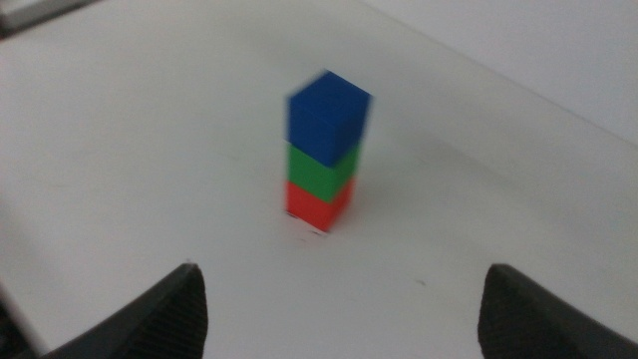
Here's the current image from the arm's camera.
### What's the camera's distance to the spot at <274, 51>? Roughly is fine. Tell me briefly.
I'd say 65 cm.

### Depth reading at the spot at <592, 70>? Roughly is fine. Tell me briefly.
54 cm, roughly.

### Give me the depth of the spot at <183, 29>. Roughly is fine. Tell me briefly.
That's 66 cm.

